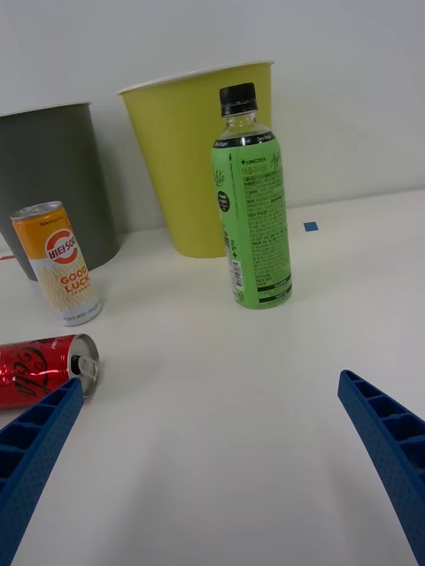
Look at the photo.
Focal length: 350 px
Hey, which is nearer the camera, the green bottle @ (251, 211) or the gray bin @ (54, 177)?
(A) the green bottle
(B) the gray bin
(A)
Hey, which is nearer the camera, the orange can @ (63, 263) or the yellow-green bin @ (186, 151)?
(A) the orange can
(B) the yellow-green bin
(A)
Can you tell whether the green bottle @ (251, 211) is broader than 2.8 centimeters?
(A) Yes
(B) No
(A)
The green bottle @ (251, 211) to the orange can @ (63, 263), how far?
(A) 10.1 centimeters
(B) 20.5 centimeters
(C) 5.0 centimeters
(B)
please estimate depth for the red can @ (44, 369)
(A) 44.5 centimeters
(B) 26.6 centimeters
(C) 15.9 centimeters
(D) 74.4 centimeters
(B)
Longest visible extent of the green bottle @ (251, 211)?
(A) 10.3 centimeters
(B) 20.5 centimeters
(B)
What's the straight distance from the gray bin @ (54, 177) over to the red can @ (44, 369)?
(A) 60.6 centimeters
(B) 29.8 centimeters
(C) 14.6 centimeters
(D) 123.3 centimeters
(B)
